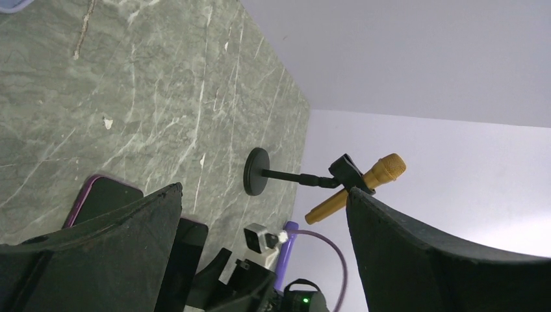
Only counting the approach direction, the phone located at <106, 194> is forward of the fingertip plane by 6.7 centimetres.
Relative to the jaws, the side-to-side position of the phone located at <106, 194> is 16.6 centimetres to the left.
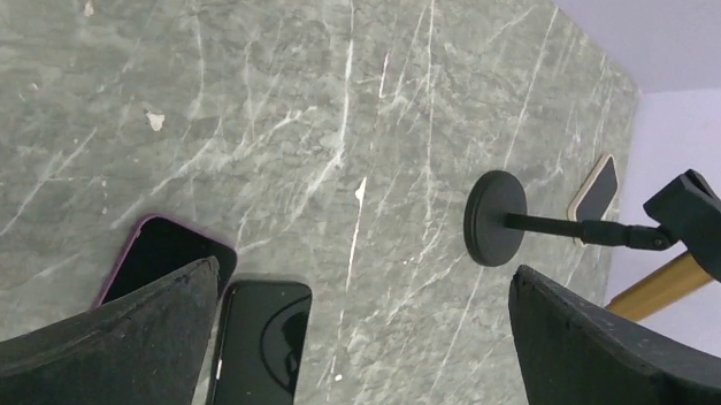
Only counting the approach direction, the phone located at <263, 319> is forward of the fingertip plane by 8.8 centimetres.
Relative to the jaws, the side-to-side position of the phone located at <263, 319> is 8.2 centimetres to the left.
